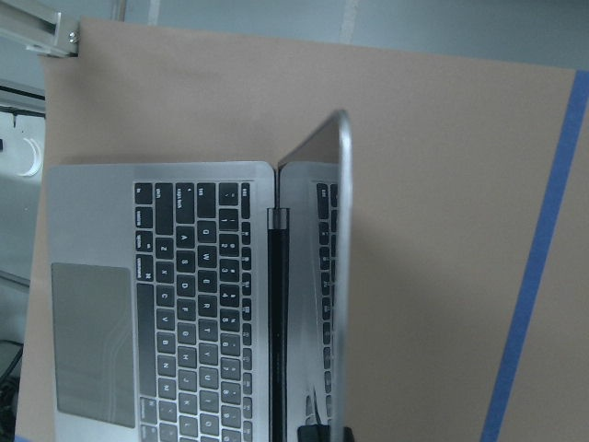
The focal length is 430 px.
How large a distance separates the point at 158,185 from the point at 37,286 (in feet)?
0.547

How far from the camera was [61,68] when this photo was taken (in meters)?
0.368

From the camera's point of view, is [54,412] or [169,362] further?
[54,412]

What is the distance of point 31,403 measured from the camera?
38.8 cm

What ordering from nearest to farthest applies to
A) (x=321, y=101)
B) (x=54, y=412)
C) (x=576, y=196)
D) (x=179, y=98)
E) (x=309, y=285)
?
1. (x=309, y=285)
2. (x=576, y=196)
3. (x=321, y=101)
4. (x=179, y=98)
5. (x=54, y=412)

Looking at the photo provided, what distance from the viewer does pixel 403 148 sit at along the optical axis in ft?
0.962

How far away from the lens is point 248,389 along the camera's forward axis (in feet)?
1.015

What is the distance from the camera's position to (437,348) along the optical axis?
11.72 inches

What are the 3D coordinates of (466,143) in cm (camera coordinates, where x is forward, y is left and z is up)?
(28.2, -11.3, 5.2)

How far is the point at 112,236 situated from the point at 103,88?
127 millimetres

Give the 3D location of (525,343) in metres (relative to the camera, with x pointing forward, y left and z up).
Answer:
(0.281, -0.152, -0.080)

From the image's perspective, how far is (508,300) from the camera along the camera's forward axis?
11.09 inches

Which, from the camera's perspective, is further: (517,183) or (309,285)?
(517,183)

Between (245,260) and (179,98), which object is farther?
(179,98)

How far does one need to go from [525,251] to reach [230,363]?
0.217 meters

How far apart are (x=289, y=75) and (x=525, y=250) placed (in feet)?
0.662

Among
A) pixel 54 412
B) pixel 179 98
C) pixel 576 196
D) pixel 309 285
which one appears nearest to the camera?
pixel 309 285

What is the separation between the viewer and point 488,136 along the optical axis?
27.8 cm

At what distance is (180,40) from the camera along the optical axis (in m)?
0.333

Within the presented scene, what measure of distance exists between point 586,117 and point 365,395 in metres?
0.237

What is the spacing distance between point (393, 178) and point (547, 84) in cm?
10.9

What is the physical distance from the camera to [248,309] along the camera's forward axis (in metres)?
0.305

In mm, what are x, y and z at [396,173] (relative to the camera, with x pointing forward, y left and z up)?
(296, -70, 34)
